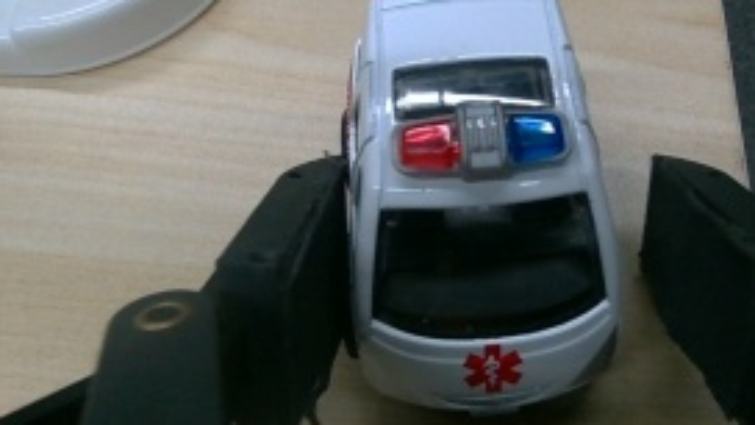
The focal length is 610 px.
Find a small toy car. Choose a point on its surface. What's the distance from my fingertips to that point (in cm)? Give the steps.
Where the fingertips would meet: at (493, 195), depth ~ 11.2 cm
Small toy car: at (481, 231), depth ~ 7.6 cm
Ahead = object depth - fingertip depth = 7.6 - 11.2 = -3.6 cm
Right of the fingertips ~ -0.4 cm
Down from the fingertips ~ 0.2 cm
Total distance = sqrt(ahead**2 + right**2 + down**2) = sqrt((-3.6)**2 + (-0.4)**2 + 0.2**2) = 3.6 cm
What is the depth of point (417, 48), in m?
0.08
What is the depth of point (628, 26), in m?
0.13
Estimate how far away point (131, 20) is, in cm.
12.5
